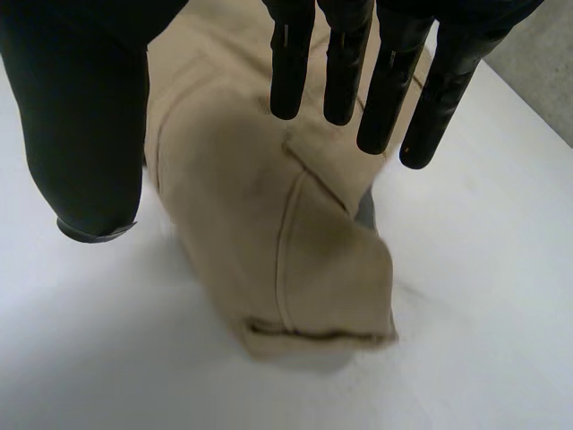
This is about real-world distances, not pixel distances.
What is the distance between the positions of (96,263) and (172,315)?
3.9 centimetres

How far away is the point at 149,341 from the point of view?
0.14m

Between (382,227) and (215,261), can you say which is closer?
(215,261)

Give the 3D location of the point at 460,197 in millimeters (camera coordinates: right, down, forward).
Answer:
(152, -12, 301)

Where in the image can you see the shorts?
[295, 260]

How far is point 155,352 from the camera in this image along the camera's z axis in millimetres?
140

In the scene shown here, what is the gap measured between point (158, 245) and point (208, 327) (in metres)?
0.04

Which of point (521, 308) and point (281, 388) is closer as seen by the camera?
point (281, 388)

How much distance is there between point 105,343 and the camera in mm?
134

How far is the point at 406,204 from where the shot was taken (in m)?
0.26

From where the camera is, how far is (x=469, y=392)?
0.19m

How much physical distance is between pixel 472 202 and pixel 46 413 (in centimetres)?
31.6

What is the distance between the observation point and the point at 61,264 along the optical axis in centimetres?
14.2

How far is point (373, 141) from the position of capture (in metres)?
0.15

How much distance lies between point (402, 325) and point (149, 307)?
13.6 centimetres

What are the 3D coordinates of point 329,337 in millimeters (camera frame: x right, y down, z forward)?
(23, 62, 176)

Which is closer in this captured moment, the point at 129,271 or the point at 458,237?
the point at 129,271

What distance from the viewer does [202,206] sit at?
186mm
